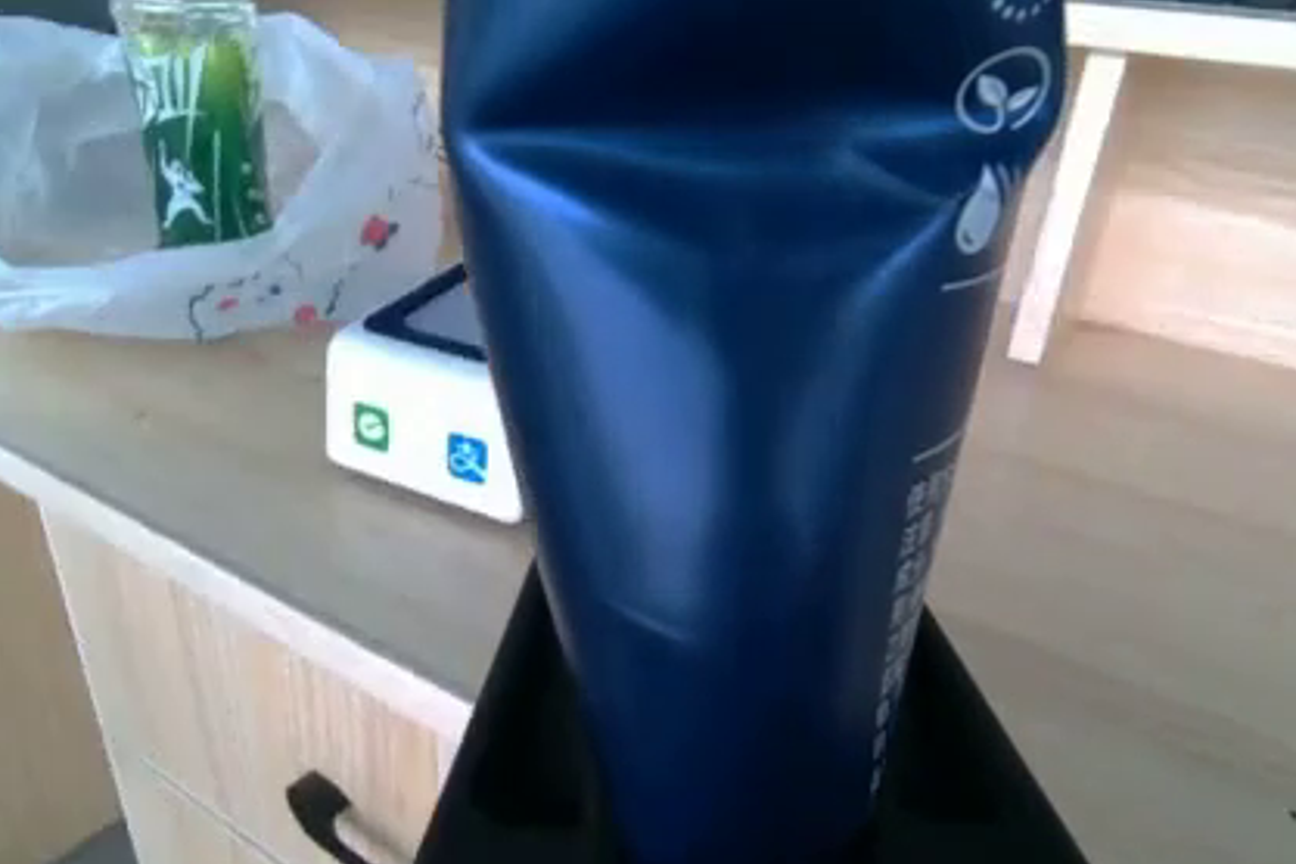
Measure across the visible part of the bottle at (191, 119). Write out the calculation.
Physical size ≈ 5.8 cm
Opposite edges: (145, 122), (260, 115)
Apparent size = √((260 - 145)² + (122 - 115)²) = 115 px
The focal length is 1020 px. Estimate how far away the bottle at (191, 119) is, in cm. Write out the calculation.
Distance from the camera = focal length · physical size / apparent size = 1020 · 5.8 / 115 = 51.4 cm
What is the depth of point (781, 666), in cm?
6.4
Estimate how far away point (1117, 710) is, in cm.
30.6
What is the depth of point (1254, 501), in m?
0.408
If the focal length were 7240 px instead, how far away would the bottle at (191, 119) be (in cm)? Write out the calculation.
Distance from the camera = focal length · physical size / apparent size = 7240 · 5.8 / 115 = 365.1 cm
